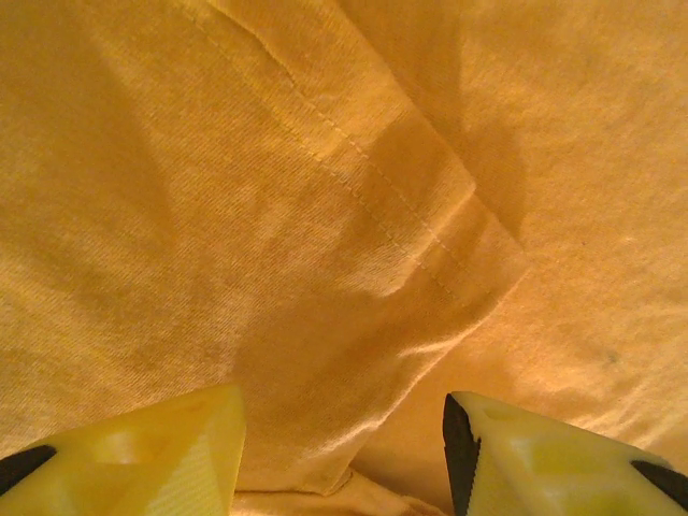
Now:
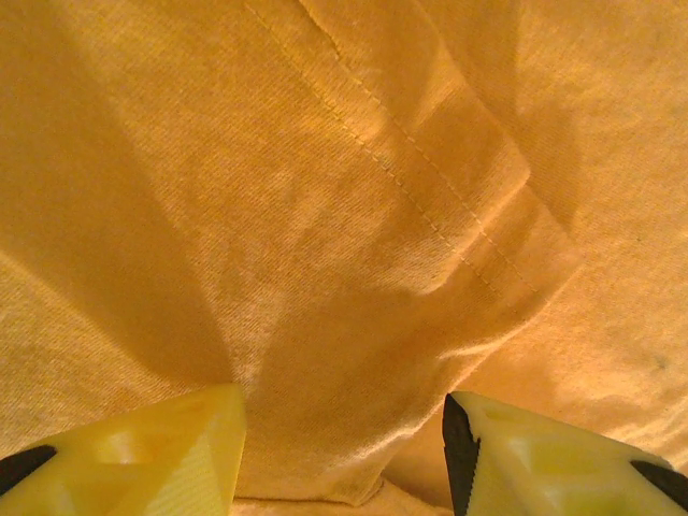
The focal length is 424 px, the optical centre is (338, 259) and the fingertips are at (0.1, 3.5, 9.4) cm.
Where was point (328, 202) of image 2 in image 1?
[290, 213]
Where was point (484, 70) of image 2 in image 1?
[431, 93]
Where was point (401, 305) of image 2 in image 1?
[362, 307]
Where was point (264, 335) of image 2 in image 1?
[235, 336]
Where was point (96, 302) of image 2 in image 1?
[75, 308]
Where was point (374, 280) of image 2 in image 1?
[336, 284]
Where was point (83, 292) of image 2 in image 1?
[62, 299]
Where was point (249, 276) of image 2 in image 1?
[219, 282]
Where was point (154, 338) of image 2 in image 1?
[130, 340]
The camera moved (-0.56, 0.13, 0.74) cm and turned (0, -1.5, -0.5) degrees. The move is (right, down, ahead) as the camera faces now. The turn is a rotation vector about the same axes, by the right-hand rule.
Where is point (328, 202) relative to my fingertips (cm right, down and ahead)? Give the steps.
Match in image 1: (290, 213)
Lens distortion: small
Without the rotation = (290, 213) rotated by (0, 1.5, 0.5) degrees = (302, 213)
Shift in x = 302 − 328 = -26 px
Pixels from centre = 302 − 338 = -36 px
Depth = (focal length × move right − pixels from centre × move ahead) / shift = (424 × (-0.56) − (-36) × 0.74) / (-26) = (-237.44 − (-26.64)) / (-26) = -210.8 / (-26) = 8.1 cm
Right of the camera = (x − centre x) × depth / focal length = (328 − 338) × 8.1 / 424 = -0.2 cm
Down from the camera = (y − centre y) × depth / focal length = (202 − 259) × 8.1 / 424 = -1.1 cm
From the fingertips = (right, down, depth) − fingertips = (-0.2, -1.1, 8.1) − (0.1, 3.5, 9.4) = (-0.3, -4.6, -1.3) cm
Would the fingertips close on that exact spot? no
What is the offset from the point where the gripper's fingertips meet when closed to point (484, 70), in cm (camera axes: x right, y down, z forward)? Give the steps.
Match in image 1: (431, 93)
Lens distortion: small
Without the rotation = (431, 93) rotated by (0, 1.5, 0.5) degrees = (444, 93)
Shift in x = 444 − 484 = -40 px
Pixels from centre = 444 − 338 = 106 px
Depth = (focal length × move right − pixels from centre × move ahead) / shift = (424 × (-0.56) − 106 × 0.74) / (-40) = (-237.44 − 78.44) / (-40) = -315.88 / (-40) = 7.9 cm
Right of the camera = (x − centre x) × depth / focal length = (484 − 338) × 7.9 / 424 = 2.7 cm
Down from the camera = (y − centre y) × depth / focal length = (70 − 259) × 7.9 / 424 = -3.5 cm
From the fingertips = (right, down, depth) − fingertips = (2.7, -3.5, 7.9) − (0.1, 3.5, 9.4) = (2.6, -7.0, -1.5) cm
Would the fingertips close on that exact spot? no
